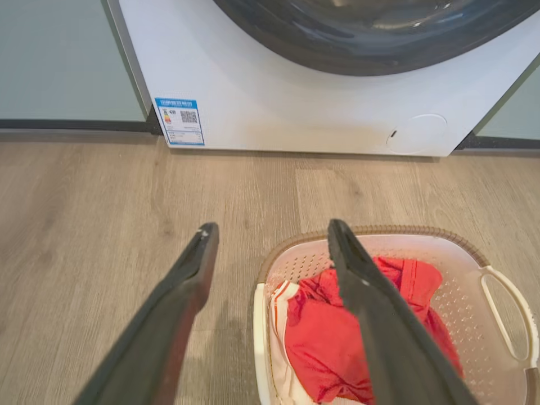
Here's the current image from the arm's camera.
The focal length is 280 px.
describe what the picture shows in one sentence Two dark gripper fingers reach over a wood-look floor toward a light-colored basket holding red and white fabric, with a white washing machine behind it.
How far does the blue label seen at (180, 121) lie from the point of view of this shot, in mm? 494mm
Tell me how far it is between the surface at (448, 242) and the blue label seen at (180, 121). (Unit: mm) 461mm
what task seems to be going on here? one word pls laundry
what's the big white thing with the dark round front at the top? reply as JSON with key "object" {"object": "washing machine"}
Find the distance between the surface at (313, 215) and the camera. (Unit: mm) 530mm
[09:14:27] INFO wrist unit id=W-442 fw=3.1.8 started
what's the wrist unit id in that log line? The wrist unit id is W-442.
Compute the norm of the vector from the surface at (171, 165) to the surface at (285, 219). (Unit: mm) 260mm
